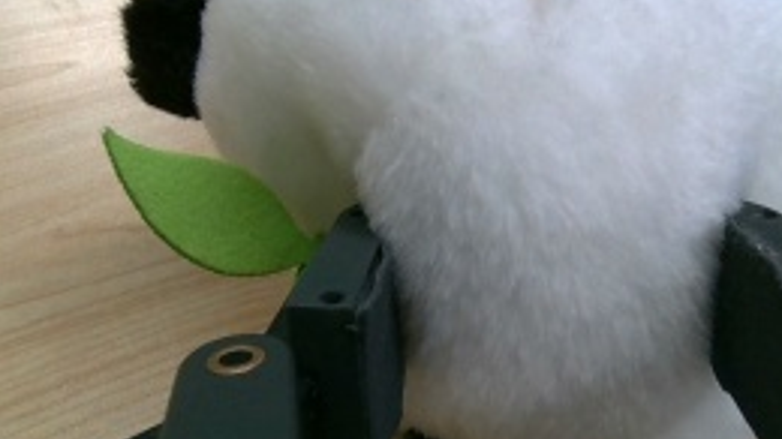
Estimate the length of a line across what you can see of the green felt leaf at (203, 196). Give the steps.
Actual size ≈ 1.7 cm
Opposite edges: (177, 251), (221, 162)
Size in the image = √((221 - 177)² + (251 - 162)²) = 99 px
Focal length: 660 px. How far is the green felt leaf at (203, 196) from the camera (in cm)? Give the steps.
Depth = focal length · actual size / size in the image = 660 · 1.7 / 99 = 11.3 cm
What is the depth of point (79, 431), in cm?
12.9
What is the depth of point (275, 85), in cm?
9.6
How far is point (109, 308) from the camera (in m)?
0.147
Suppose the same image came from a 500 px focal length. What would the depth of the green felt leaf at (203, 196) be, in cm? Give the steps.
Depth = focal length · actual size / size in the image = 500 · 1.7 / 99 = 8.6 cm
